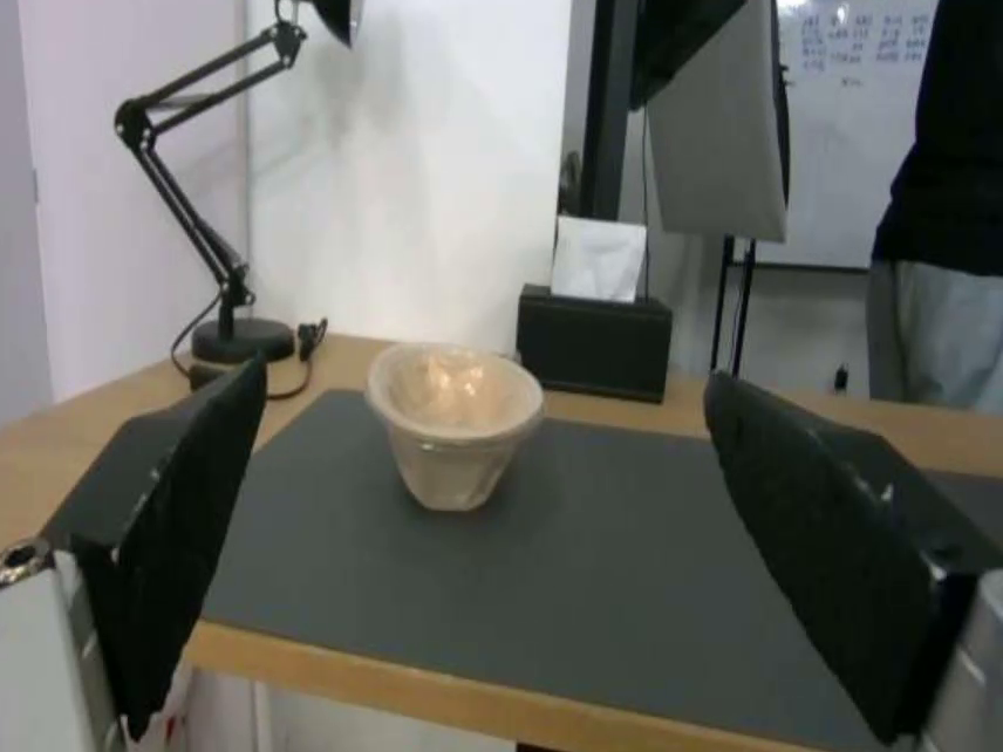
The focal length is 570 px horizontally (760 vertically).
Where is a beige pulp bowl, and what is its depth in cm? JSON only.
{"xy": [458, 408], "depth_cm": 56.1}
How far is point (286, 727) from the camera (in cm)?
115.1
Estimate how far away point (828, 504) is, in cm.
9.1
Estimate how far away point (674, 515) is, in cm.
47.6
